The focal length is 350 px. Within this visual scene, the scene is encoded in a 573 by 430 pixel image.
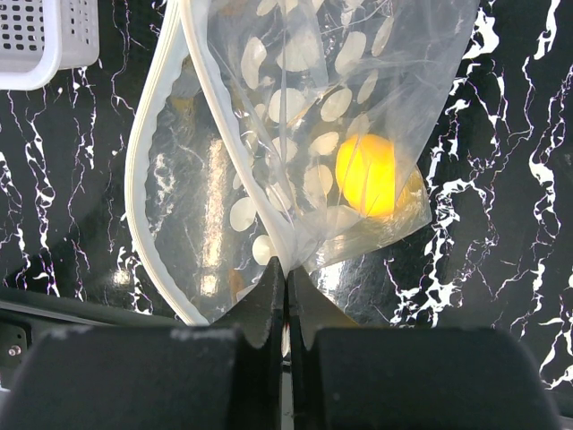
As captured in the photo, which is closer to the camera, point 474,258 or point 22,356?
point 474,258

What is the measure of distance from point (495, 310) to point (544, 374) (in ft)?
0.308

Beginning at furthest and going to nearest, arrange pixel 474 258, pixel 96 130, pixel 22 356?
pixel 22 356 > pixel 96 130 > pixel 474 258

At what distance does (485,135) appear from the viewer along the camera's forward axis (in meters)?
0.335

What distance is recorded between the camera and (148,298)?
1.421 feet

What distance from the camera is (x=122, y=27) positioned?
36.3 cm

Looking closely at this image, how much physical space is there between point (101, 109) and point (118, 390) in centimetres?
42.9

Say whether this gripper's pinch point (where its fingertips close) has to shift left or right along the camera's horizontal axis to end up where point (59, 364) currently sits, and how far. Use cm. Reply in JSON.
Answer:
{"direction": "left", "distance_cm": 1.9}

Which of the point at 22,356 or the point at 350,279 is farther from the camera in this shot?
the point at 22,356

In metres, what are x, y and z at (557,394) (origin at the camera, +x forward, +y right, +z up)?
(0.383, 0.295, -0.194)

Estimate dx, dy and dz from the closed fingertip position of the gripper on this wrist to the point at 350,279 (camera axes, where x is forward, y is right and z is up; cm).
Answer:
(23.9, 6.9, -4.7)

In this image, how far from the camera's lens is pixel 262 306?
3.59 inches

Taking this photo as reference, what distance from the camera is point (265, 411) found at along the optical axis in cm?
6.3

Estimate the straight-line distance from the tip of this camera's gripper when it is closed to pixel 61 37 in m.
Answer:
0.270

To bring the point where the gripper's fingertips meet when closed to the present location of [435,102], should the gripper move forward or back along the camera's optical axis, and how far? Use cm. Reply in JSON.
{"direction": "forward", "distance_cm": 18.5}

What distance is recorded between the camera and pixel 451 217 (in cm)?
35.7

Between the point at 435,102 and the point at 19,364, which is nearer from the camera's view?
the point at 435,102

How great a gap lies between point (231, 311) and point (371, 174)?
0.597ft

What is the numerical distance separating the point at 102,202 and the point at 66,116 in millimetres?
103

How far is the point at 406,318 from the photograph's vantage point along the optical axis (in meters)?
0.389

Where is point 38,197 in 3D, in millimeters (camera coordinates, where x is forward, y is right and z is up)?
(424, -308, 26)

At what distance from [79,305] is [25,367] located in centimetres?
49.8

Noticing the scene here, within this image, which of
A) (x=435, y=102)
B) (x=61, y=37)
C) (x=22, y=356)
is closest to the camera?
(x=61, y=37)

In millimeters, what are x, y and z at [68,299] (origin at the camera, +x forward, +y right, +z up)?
(451, -288, -105)

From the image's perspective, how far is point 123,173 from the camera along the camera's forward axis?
0.401m

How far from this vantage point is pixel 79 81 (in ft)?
1.257

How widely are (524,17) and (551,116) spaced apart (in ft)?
0.303
